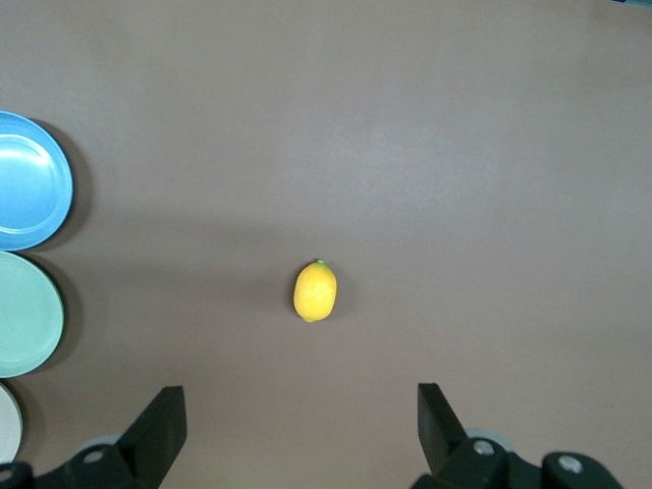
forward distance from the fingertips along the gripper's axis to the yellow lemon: 394 mm
